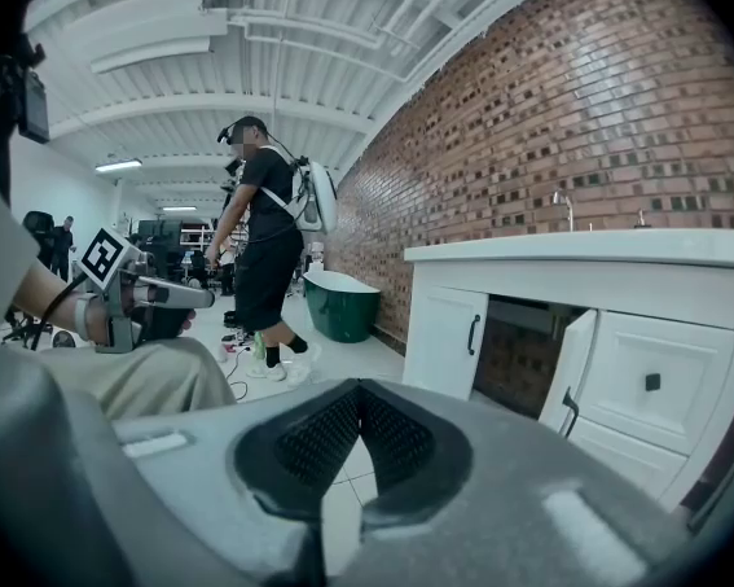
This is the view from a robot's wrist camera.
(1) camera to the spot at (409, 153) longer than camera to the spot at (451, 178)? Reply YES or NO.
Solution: YES
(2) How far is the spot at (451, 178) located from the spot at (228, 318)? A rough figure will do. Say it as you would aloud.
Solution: two hundred fifty-nine centimetres
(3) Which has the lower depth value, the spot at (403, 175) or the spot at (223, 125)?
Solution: the spot at (403, 175)
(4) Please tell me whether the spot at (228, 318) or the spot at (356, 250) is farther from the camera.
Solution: the spot at (356, 250)
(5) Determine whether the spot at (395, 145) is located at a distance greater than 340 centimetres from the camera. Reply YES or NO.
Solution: NO
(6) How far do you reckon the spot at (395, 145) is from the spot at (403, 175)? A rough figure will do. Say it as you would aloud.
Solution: forty-five centimetres
